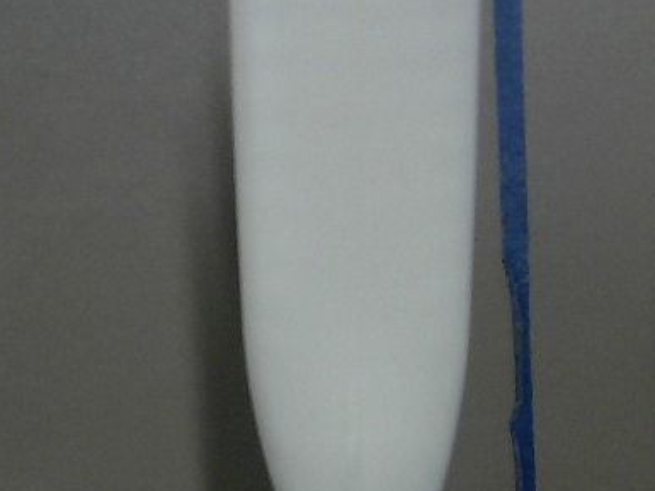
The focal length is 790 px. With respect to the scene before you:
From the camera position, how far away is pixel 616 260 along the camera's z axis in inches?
11.84

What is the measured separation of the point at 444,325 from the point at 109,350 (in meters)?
0.205

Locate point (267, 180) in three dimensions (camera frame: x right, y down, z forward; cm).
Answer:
(-0.9, -0.9, 11.3)

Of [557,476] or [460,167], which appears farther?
[557,476]

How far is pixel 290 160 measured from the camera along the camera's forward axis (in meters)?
0.113

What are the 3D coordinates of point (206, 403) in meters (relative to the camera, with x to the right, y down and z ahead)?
(-0.047, 0.061, 0.302)

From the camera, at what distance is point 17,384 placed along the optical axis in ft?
0.974

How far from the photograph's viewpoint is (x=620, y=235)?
29.9 cm

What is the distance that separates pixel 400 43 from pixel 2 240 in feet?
0.726

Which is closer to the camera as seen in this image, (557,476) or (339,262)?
(339,262)

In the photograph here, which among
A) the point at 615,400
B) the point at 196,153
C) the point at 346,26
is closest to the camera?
the point at 346,26

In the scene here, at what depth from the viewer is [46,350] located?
295mm

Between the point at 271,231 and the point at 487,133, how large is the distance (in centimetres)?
19.1

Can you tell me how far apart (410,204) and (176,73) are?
7.35 inches

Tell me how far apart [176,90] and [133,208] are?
0.151 ft

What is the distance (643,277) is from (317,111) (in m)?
0.228

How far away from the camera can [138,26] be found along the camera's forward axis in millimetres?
277

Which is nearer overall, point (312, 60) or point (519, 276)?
point (312, 60)

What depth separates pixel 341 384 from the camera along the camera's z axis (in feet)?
0.387

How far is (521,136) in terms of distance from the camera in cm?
29.1

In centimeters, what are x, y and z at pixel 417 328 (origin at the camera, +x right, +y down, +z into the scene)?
(1.3, 1.2, 11.8)

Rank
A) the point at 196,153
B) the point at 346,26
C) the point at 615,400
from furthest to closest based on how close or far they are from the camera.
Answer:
the point at 615,400 > the point at 196,153 > the point at 346,26

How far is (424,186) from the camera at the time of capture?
115 millimetres
